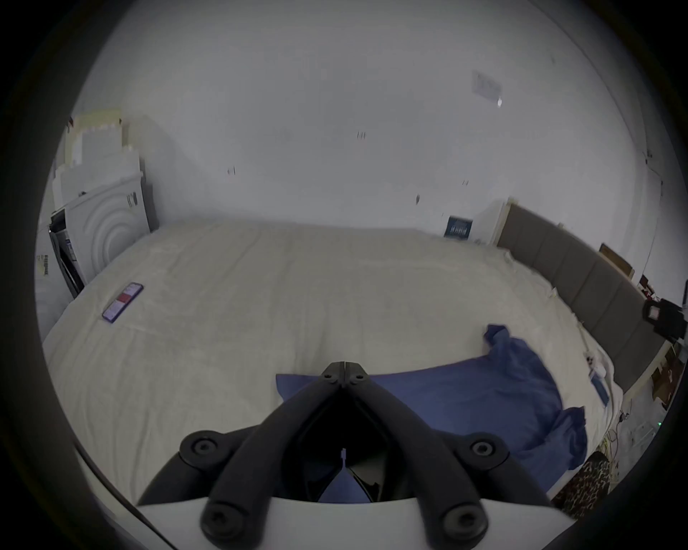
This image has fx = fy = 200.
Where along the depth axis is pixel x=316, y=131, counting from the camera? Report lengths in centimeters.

The depth is 78.8 cm.

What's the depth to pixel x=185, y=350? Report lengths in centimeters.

Looks like 30.4 cm.

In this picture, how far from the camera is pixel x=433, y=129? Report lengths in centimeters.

Roughly 78.1 cm from the viewpoint.

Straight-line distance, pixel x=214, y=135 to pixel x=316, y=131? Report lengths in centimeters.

approx 53.8 cm

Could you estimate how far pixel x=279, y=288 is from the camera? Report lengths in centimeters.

50.4 cm, roughly.

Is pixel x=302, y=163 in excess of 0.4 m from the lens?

Yes.

